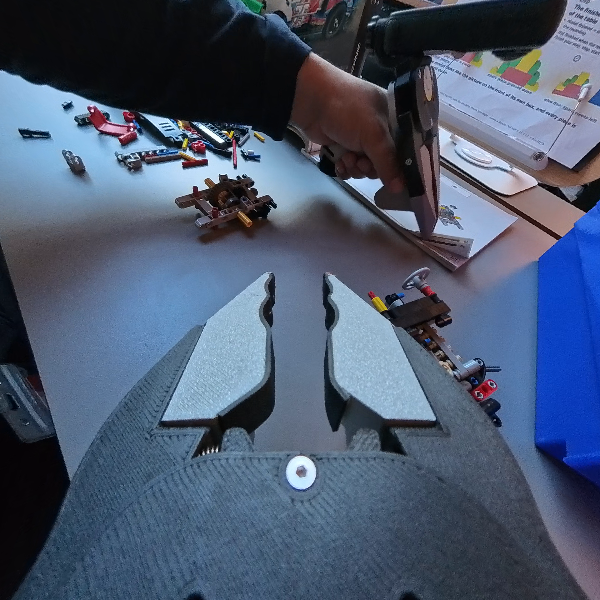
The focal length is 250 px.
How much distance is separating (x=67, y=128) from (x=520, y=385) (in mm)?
535

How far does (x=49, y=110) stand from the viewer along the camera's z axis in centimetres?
30.7

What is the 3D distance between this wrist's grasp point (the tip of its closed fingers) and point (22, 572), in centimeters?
25.5

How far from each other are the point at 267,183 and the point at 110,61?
0.161m

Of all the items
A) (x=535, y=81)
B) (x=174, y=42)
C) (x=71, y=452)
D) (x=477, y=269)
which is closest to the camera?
(x=71, y=452)

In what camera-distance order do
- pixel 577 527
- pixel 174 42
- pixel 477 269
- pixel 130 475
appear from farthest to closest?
pixel 477 269 → pixel 174 42 → pixel 577 527 → pixel 130 475

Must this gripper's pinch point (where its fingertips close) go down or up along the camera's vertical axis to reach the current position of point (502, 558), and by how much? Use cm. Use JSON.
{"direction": "down", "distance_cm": 5.5}

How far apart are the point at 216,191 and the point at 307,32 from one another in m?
0.508

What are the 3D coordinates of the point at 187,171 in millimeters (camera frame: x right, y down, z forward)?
(-131, -149, 292)

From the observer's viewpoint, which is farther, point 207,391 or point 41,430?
point 41,430

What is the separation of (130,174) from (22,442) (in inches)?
9.90

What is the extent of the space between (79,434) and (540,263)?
1.553ft

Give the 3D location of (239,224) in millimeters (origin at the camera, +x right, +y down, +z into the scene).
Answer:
(-61, -77, 257)

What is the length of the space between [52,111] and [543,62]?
0.639 metres

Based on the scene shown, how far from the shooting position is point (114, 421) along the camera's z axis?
6.2cm

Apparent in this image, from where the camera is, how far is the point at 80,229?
0.213 meters

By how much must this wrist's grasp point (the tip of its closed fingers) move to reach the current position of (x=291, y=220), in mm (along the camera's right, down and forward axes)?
(-9, -74, 125)

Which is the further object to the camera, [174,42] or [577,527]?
[174,42]

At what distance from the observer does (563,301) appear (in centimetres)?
23.6

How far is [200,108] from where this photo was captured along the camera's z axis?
0.230m

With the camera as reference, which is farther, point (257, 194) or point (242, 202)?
point (257, 194)

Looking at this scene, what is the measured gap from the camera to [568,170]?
34.3cm

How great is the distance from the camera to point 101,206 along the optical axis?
0.765ft

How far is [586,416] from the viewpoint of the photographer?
0.156m

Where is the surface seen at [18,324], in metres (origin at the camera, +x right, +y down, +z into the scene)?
(-0.208, 0.018, 0.186)

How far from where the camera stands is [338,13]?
1.504 feet

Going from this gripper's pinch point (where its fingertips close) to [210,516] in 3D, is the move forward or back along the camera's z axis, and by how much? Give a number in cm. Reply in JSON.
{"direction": "back", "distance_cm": 10.9}
